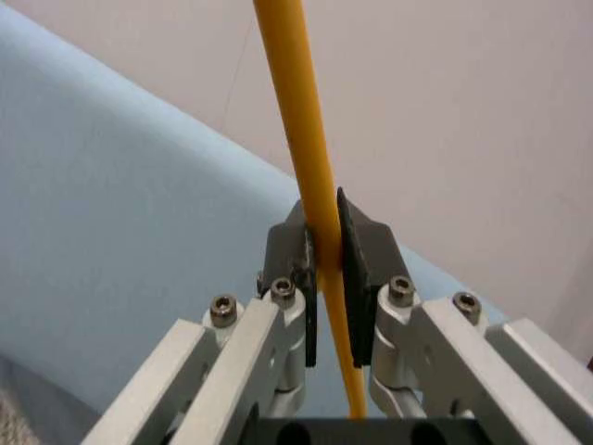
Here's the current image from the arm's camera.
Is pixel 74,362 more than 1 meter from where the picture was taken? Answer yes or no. no
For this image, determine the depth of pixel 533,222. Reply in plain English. 0.555 meters.
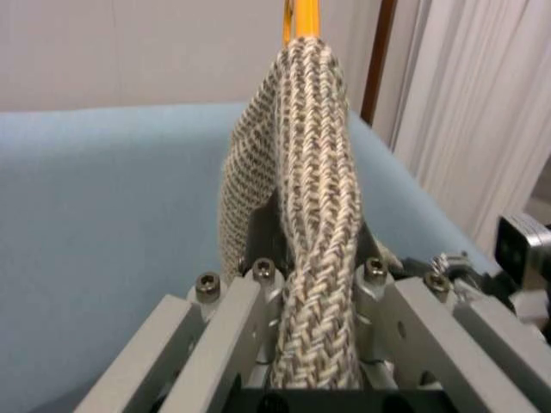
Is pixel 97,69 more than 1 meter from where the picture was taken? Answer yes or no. no
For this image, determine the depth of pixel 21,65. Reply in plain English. 0.471 meters.
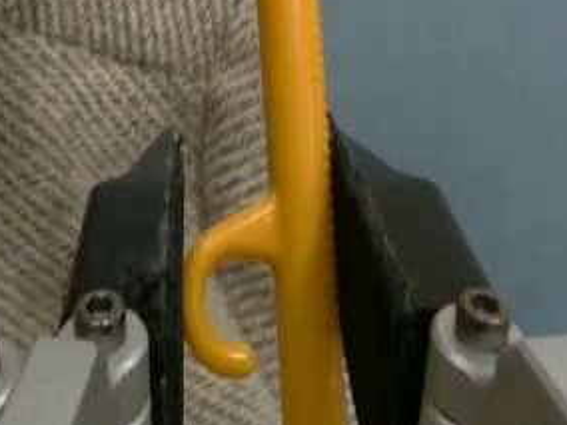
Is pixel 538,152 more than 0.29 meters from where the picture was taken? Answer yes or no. yes
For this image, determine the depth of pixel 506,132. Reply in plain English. 0.573 meters.
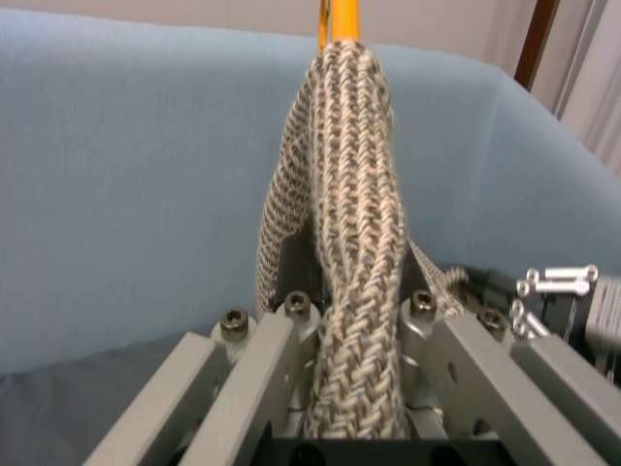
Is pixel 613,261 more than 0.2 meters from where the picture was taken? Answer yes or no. yes
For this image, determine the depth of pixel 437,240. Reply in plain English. 0.815 meters.
